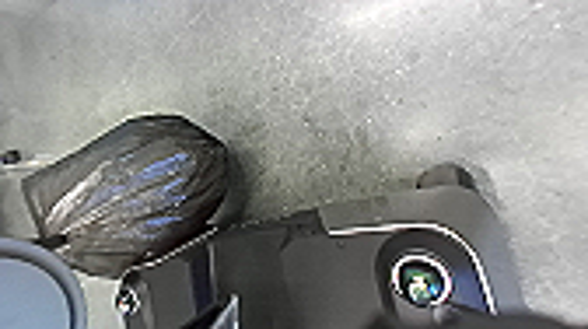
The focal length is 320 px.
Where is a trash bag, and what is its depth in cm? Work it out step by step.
Position in the image: (127, 197)
Edges: (104, 138), (164, 249)
Size in the image = sqrt((164 - 104)^2 + (249 - 138)^2) = 126 px
True size ≈ 22.4 cm
Depth = focal length * true size / size in the image = 320 * 22.4 / 126 = 56.9 cm
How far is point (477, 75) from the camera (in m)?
0.51
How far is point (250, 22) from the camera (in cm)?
71.4
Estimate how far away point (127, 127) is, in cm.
56.8
